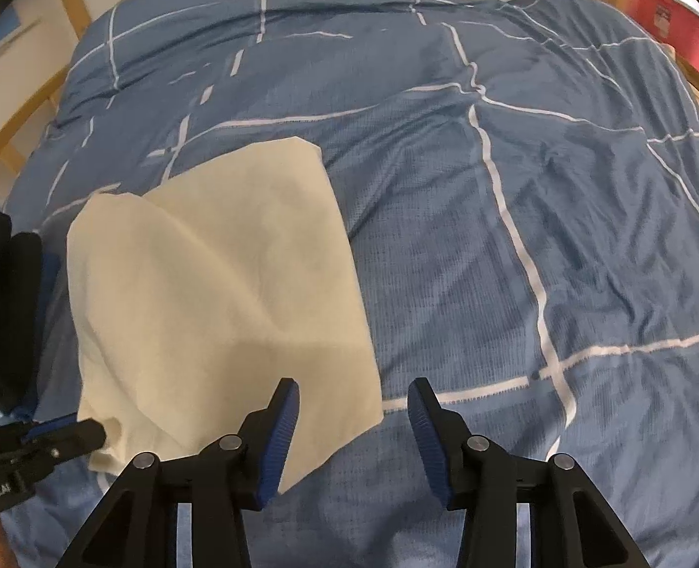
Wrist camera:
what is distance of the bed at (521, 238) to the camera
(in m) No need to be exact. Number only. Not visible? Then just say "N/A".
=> 0.20
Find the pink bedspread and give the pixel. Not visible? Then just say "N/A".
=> N/A
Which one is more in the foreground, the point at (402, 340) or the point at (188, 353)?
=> point at (188, 353)
